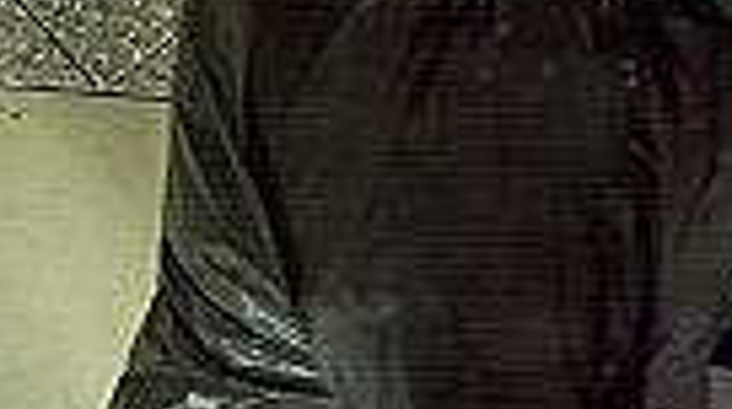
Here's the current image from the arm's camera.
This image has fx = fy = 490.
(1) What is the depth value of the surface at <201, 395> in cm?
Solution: Approx. 14.9 cm
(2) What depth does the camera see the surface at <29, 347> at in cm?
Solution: Approx. 70.0 cm
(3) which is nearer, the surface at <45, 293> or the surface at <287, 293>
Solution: The surface at <287, 293>
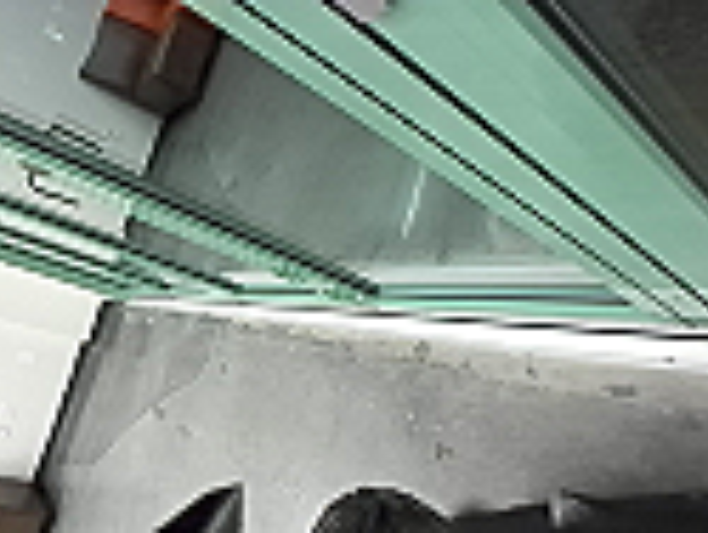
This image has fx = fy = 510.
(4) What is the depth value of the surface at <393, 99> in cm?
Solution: Approx. 50.9 cm
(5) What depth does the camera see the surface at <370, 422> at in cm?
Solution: Approx. 154.9 cm
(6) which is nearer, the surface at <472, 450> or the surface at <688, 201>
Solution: The surface at <688, 201>
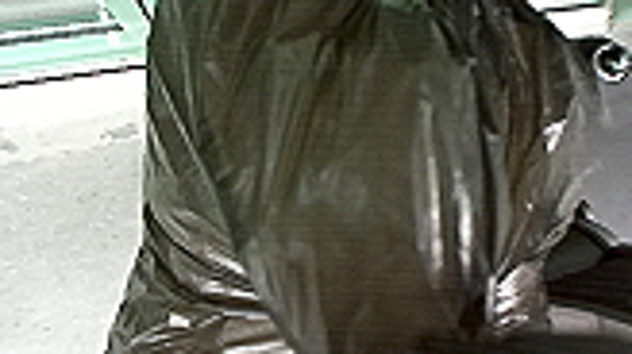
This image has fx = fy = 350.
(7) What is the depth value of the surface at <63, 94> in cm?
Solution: Approx. 71.4 cm
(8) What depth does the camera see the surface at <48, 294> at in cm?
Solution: Approx. 65.5 cm
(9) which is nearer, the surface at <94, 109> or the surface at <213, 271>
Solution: The surface at <213, 271>
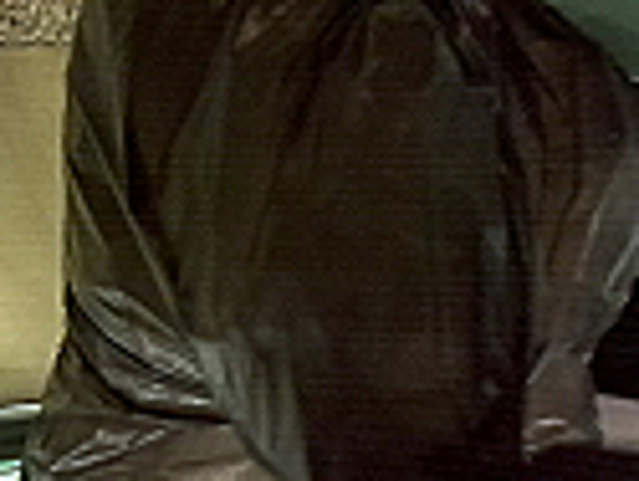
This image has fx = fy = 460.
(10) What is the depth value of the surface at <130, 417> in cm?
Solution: Approx. 14.9 cm
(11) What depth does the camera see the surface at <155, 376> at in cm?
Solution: Approx. 14.5 cm
